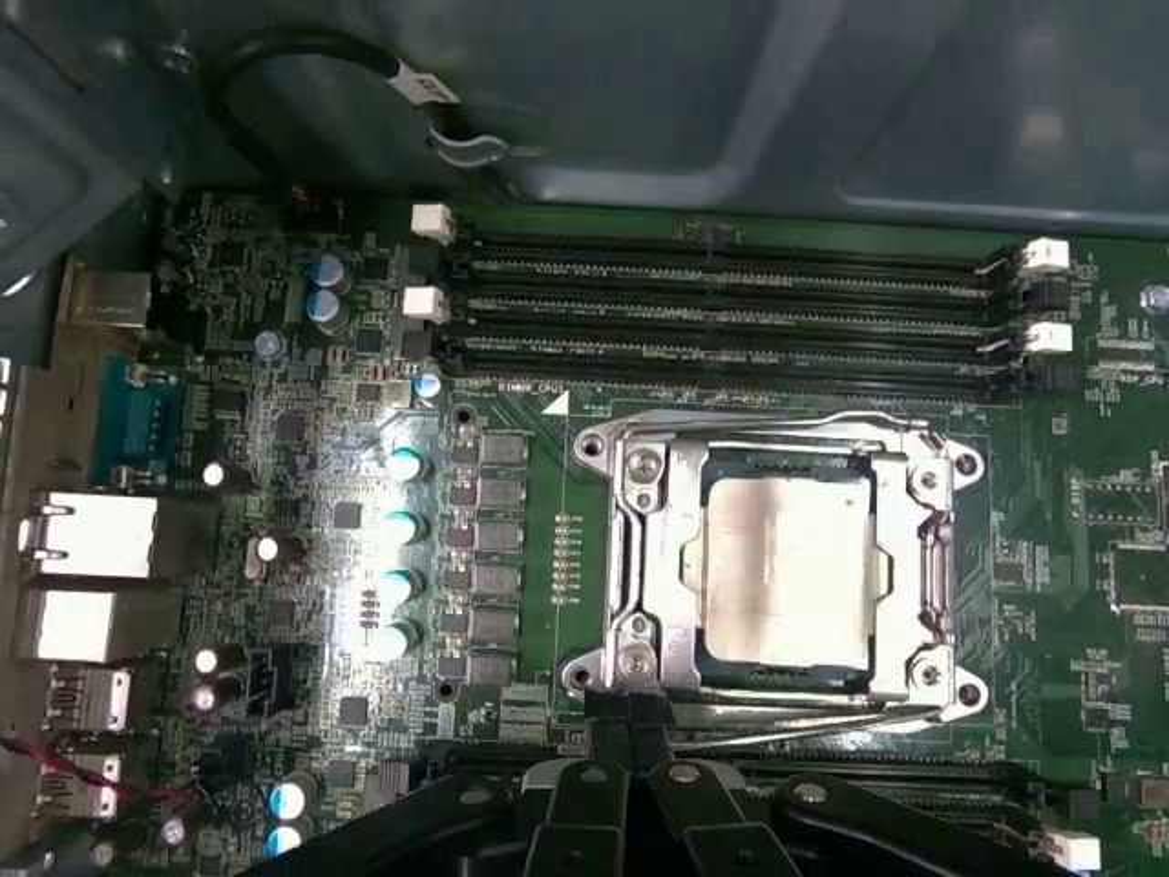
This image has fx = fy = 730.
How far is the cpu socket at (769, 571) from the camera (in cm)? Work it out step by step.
Actual size ≈ 8.4 cm
Edges: (606, 570), (951, 573)
Size in the image = √((951 − 606)² + (573 − 570)²) = 345 px
Distance from the camera = focal length × actual size ÷ size in the image = 730 × 8.4 ÷ 345 = 17.8 cm
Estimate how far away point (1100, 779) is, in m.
0.17
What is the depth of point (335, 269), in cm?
17.8
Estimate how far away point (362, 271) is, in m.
0.19
